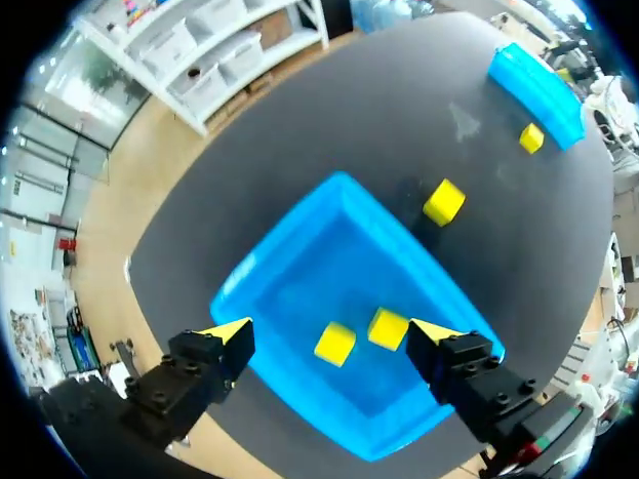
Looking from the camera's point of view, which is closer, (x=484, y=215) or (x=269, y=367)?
(x=269, y=367)

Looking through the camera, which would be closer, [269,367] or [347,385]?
[269,367]

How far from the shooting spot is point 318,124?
25.7 cm

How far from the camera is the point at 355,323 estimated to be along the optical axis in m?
0.21

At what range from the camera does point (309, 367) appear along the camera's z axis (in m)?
0.21

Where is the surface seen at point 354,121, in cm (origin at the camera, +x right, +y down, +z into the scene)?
(4.4, -15.4, 24.9)

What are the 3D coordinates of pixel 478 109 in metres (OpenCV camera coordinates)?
(0.242, -0.205, 0.220)

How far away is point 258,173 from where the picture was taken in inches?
10.29

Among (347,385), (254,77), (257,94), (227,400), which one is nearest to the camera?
(347,385)

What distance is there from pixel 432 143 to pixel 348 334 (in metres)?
0.25

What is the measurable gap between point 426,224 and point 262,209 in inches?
7.51

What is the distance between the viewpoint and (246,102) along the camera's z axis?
47.89 inches

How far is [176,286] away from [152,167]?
1.71 meters

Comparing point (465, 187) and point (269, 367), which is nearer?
point (269, 367)

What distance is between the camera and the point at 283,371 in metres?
0.18

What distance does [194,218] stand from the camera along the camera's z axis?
272mm

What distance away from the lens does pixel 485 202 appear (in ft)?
0.67

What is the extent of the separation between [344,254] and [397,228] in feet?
0.26

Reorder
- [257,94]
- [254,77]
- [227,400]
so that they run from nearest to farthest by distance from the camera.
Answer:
1. [227,400]
2. [254,77]
3. [257,94]

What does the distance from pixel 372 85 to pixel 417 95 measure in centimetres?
6.8

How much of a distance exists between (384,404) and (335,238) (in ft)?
0.68

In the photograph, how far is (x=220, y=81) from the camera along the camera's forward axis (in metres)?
0.96

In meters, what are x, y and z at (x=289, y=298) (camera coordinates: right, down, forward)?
(-0.033, 0.065, 0.230)
